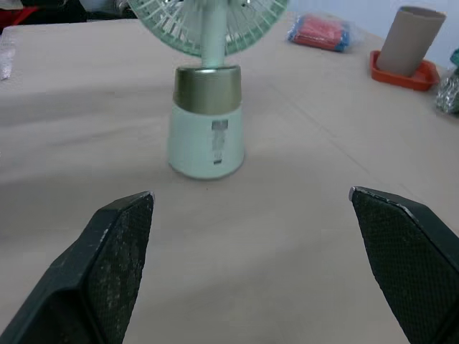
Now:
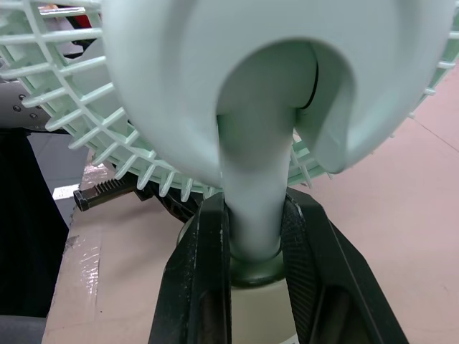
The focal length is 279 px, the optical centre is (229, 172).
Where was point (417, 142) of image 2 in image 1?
[296, 125]
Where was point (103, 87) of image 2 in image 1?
out of view
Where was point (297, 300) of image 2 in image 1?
on the gripper
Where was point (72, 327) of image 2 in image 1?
out of view
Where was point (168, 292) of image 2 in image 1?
on the gripper
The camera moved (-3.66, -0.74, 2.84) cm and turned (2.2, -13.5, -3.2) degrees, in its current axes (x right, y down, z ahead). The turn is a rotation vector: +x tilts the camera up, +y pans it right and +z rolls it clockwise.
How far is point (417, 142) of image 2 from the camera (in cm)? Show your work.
In image 1: (296, 125)
Lens distortion: too large to triangulate
Estimated depth: about 29.9 cm
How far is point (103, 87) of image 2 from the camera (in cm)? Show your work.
In image 1: out of view, so can't triangulate
Estimated depth: about 7.7 cm
